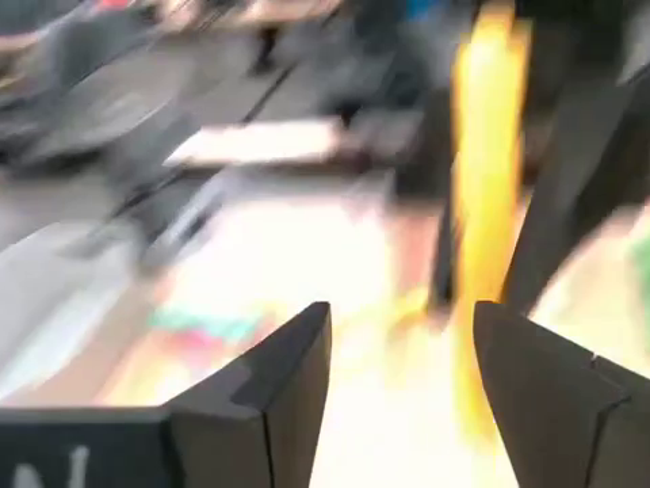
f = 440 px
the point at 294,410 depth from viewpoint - 72mm
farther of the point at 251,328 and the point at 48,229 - the point at 48,229
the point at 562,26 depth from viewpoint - 156mm
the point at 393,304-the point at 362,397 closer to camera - the point at 362,397
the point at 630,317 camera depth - 330mm
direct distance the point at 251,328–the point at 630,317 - 329mm
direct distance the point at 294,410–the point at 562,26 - 166mm
